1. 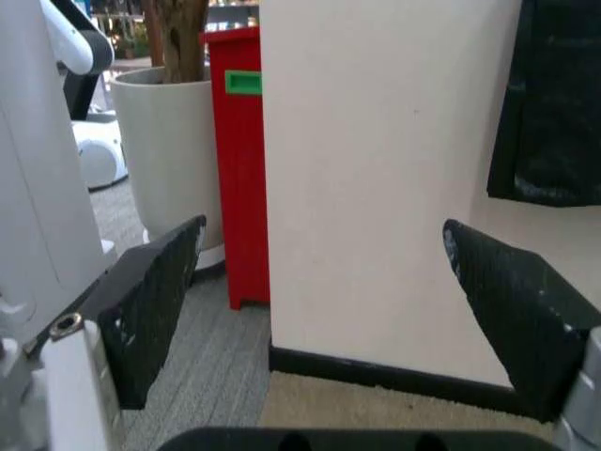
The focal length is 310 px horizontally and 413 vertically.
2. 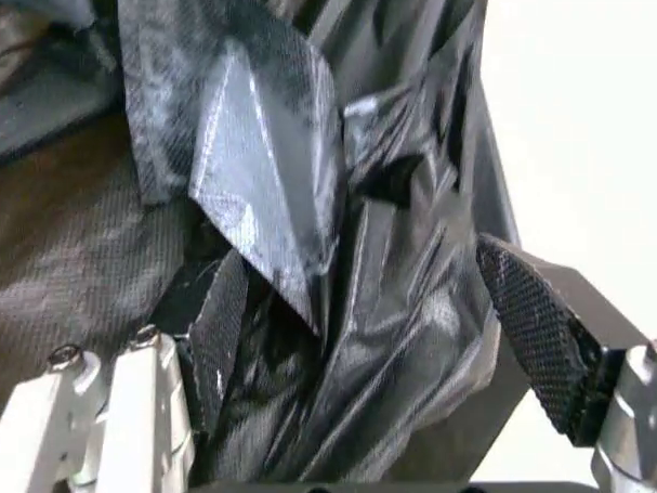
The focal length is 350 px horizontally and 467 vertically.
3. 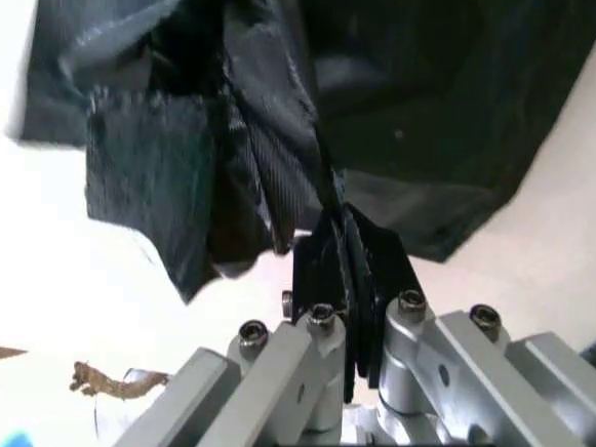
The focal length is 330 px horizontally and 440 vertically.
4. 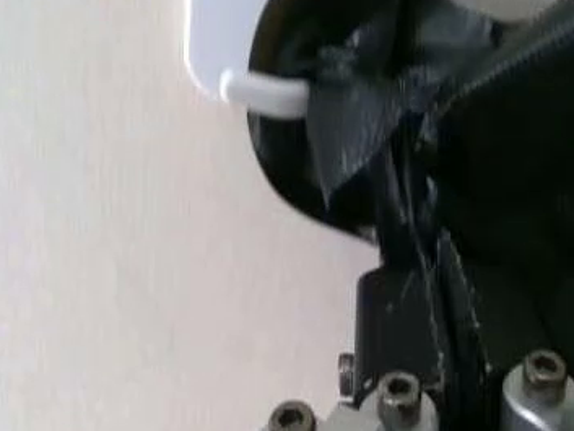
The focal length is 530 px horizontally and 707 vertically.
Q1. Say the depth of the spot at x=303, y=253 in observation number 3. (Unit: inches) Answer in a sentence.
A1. The spot at x=303, y=253 in observation number 3 sits 4.6in from the camera.

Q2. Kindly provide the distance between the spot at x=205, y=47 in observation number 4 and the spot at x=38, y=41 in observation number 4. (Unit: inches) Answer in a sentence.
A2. The estimated distance from the spot at x=38, y=41 in observation number 4 to the spot at x=205, y=47 in observation number 4 is 2.4in.

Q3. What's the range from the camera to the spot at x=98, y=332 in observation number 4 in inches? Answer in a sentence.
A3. The z-distance from the camera to the spot at x=98, y=332 in observation number 4 is 9.8in.

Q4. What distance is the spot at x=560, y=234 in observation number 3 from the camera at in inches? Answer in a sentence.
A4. Measured from the camera, the spot at x=560, y=234 in observation number 3 is 15.1in away.

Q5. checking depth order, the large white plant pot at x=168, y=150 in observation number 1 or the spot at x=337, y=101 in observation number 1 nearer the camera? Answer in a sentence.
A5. Comparing how far the large white plant pot at x=168, y=150 in observation number 1 and the spot at x=337, y=101 in observation number 1 are from the camera, the nearer is the spot at x=337, y=101 in observation number 1.

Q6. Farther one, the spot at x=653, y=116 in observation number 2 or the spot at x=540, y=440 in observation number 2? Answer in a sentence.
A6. Given the spot at x=653, y=116 in observation number 2 and the spot at x=540, y=440 in observation number 2, the farther one from the lens is the spot at x=540, y=440 in observation number 2.

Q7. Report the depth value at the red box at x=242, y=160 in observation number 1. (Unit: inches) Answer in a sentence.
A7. From the lens, the red box at x=242, y=160 in observation number 1 is about 29.9in away.

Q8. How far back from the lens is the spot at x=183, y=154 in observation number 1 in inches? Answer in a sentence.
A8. The distance from the camera to the spot at x=183, y=154 in observation number 1 is 32.7in.

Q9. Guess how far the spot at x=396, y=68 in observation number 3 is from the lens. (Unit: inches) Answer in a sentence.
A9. The image puts the spot at x=396, y=68 in observation number 3 at a depth of 7.9in.

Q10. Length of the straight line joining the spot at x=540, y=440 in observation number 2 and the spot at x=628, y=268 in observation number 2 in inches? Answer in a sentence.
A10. The distance of the spot at x=540, y=440 in observation number 2 from the spot at x=628, y=268 in observation number 2 is about 4.1in.

